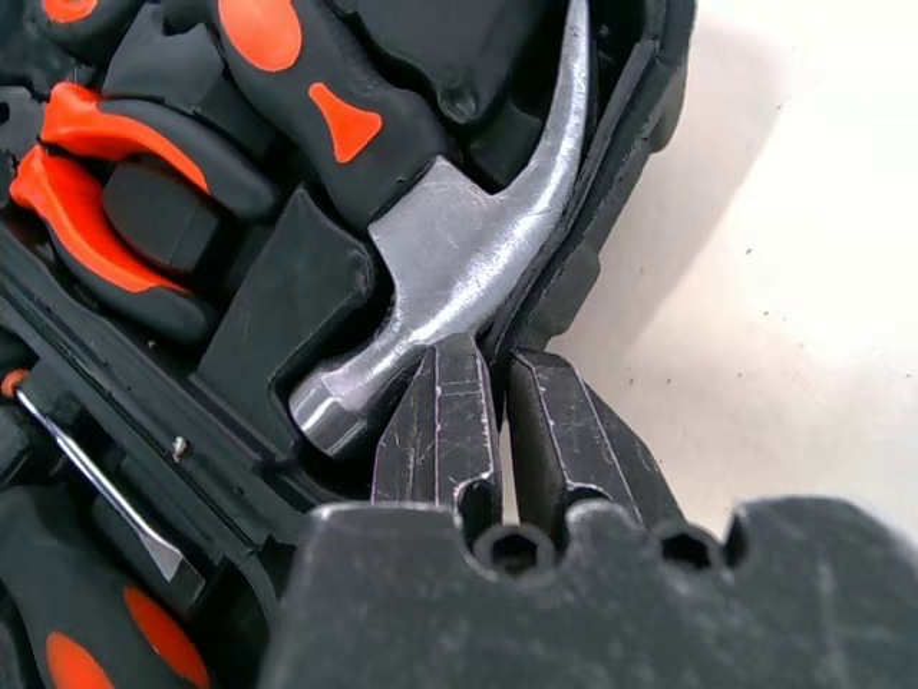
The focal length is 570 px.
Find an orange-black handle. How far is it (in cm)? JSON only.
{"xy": [367, 135], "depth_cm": 12.1}
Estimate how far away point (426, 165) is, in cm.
11.7
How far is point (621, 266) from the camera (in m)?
0.132
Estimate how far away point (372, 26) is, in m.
0.125
